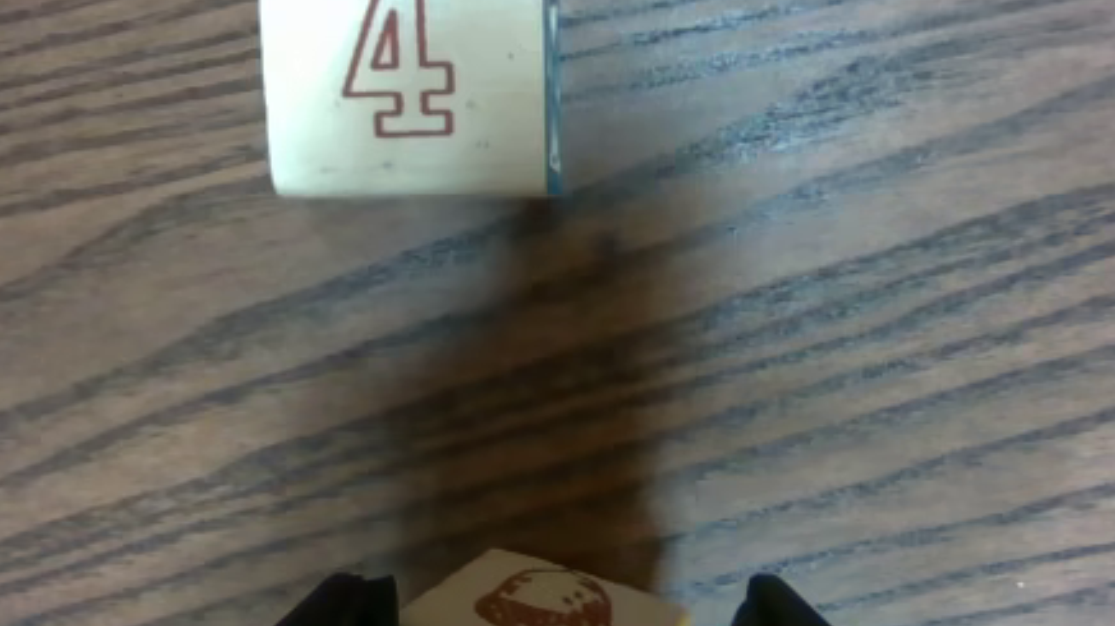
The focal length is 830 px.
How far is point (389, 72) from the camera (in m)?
0.089
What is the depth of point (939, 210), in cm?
11.6
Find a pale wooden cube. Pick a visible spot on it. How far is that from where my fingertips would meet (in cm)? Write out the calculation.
Where the fingertips would meet: at (526, 623), depth: about 9.5 cm
Pale wooden cube: at (410, 19), depth: about 8.8 cm
Ahead = object depth - fingertip depth = 8.8 - 9.5 = -0.7 cm
Right of the fingertips: about -1.2 cm
Down from the fingertips: about -6.7 cm
Straight-line distance = sqrt(ahead^2 + right^2 + down^2) = sqrt((-0.7)^2 + (-1.2)^2 + (-6.7)^2) = 6.8 cm
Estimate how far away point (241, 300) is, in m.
0.126
